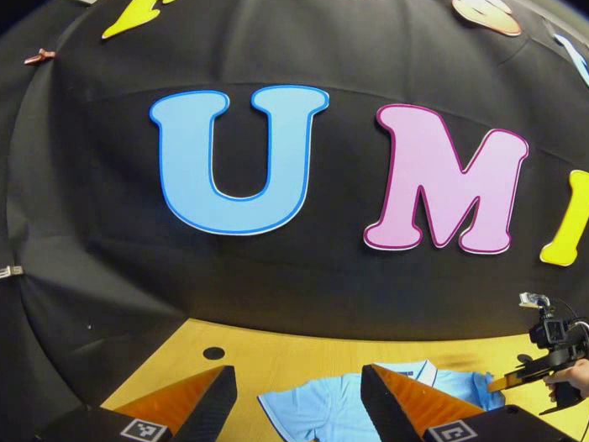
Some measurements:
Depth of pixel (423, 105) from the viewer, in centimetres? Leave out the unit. 41.7
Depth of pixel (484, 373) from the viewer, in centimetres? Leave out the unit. 43.0
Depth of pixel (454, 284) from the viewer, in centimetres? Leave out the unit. 51.6
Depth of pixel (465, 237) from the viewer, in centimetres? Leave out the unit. 47.0
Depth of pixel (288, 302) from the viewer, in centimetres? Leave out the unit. 59.3
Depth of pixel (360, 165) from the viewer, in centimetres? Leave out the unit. 46.3
